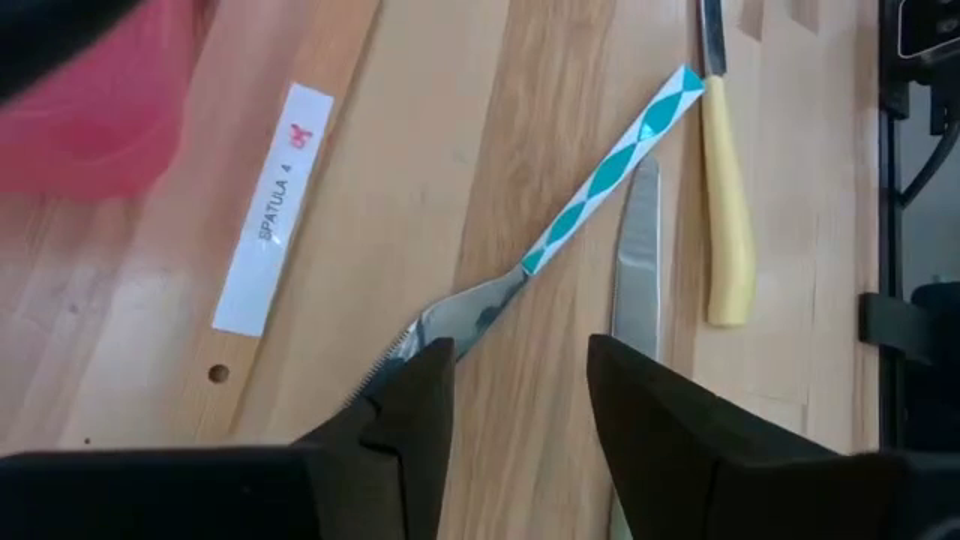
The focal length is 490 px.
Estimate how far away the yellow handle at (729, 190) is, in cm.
22.1
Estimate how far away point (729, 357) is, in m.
0.21
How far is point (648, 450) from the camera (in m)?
0.08
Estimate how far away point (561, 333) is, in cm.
17.6
